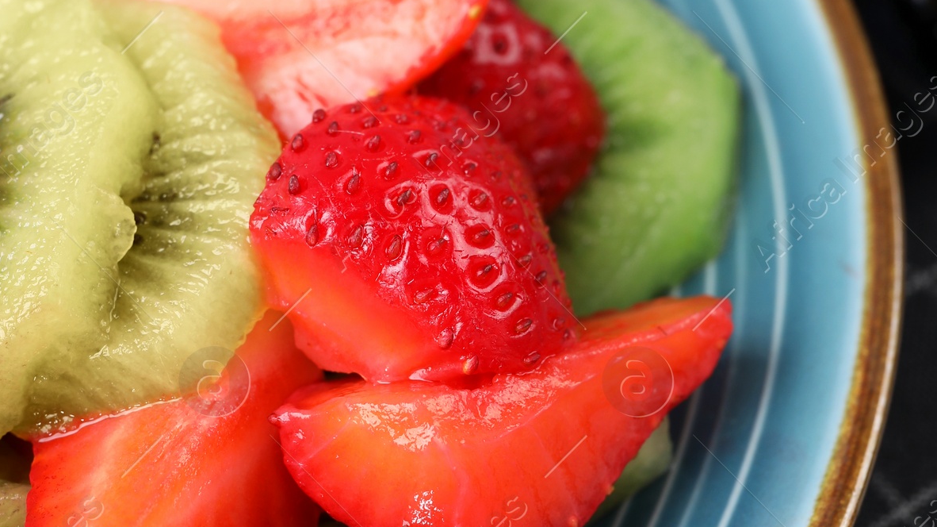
Q1. Quick one: depth of the sliced strawberry @ (499, 441), in cm?
A1. 22.1 cm

